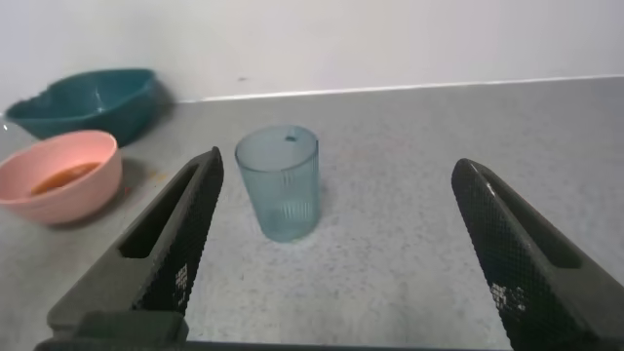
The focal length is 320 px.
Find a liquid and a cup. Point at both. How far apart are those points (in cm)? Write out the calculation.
Liquid: pixel (63, 175), depth ≈ 44.8 cm
Cup: pixel (278, 150), depth ≈ 36.8 cm
Difference across the image ≈ 31.7 cm
Depth difference = 44.8 - 36.8 = 8.0 cm
Straight-line distance = √(difference across the image² + depth difference²) = √(31.7² + 8.0²) = 32.7 cm
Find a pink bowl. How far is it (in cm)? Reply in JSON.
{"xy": [74, 149], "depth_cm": 45.4}
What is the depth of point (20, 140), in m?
0.61
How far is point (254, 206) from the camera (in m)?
0.34
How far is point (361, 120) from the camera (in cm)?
56.5
